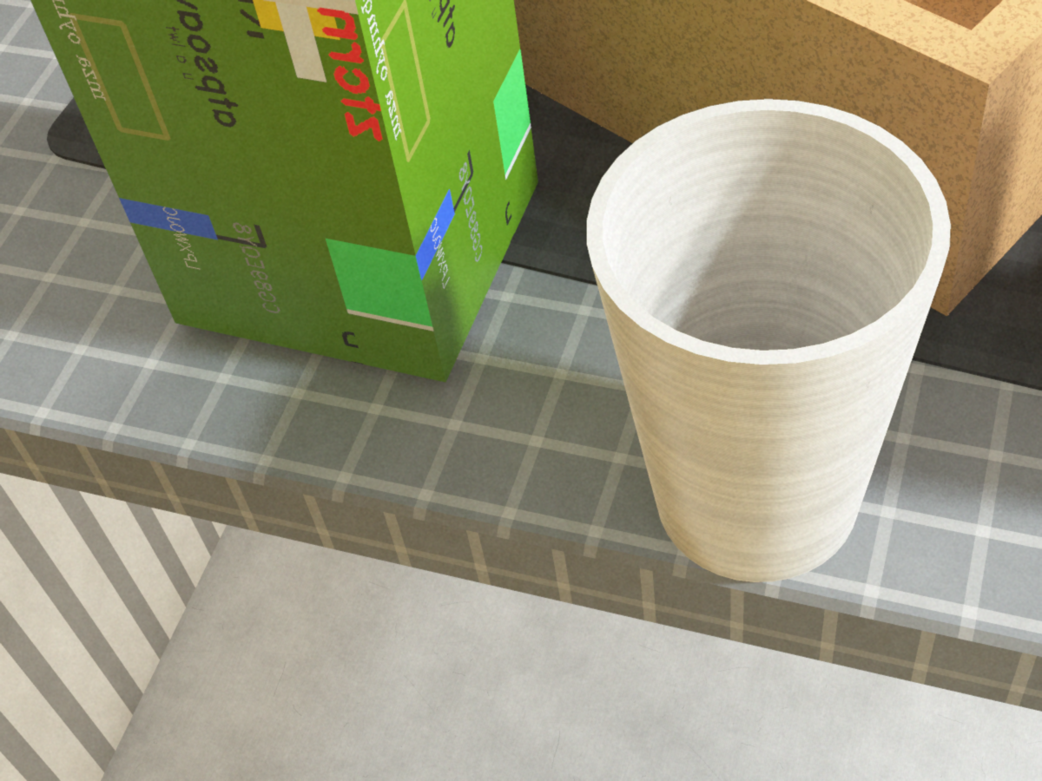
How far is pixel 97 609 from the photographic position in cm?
114.7

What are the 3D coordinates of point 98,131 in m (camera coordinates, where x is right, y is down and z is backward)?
(-0.095, -0.058, -0.344)

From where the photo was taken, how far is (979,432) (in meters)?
0.355

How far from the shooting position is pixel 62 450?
0.389 meters

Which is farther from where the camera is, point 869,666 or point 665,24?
point 665,24

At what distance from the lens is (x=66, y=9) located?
0.314 meters

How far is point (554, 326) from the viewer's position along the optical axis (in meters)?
0.388

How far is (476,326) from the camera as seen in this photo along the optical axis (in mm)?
390

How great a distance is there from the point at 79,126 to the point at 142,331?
0.085 meters

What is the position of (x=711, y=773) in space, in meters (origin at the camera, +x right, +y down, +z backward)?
(0.144, 0.289, -1.152)

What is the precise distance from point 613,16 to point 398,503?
0.136 meters

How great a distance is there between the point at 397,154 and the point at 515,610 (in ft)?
3.158

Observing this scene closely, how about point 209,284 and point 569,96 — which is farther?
point 569,96

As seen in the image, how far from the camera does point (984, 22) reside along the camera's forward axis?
32.7 cm

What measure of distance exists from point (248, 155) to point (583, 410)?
10.1 centimetres

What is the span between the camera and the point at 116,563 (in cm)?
116.2

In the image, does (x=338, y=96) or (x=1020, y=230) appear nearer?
(x=338, y=96)
